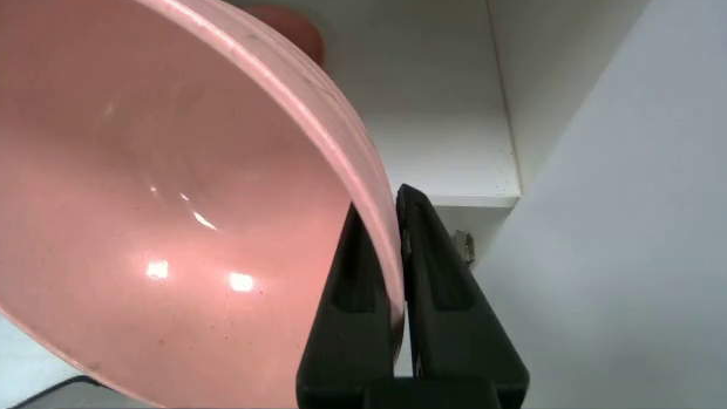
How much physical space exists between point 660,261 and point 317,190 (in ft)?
0.42

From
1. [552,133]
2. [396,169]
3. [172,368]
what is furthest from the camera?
[396,169]

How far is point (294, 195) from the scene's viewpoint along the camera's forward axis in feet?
0.50

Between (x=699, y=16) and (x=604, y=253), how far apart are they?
0.319ft

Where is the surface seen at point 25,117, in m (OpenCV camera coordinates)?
(-0.115, -0.030, 0.128)

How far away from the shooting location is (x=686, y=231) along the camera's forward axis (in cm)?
12.5

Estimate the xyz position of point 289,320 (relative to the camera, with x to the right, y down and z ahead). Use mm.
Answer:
(-31, 48, 157)

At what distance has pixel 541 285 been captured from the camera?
23.5 centimetres

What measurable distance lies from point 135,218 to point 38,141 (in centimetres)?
4.2

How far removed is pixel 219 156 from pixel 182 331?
0.08 meters

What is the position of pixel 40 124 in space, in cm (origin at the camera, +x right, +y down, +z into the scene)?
(-11.3, -2.8, 13.2)

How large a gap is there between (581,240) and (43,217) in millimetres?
233

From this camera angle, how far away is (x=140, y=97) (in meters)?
0.14

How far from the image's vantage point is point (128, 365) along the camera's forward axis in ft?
0.49

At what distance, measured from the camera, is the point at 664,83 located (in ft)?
0.42

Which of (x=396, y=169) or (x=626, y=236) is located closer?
(x=626, y=236)

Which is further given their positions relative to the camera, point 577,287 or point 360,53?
point 360,53

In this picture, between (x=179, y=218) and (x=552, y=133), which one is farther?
(x=552, y=133)

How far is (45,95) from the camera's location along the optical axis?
0.12m

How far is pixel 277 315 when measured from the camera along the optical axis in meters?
0.16

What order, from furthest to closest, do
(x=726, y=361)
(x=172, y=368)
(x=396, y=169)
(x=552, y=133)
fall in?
(x=396, y=169), (x=552, y=133), (x=172, y=368), (x=726, y=361)

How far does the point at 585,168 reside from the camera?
0.18 metres
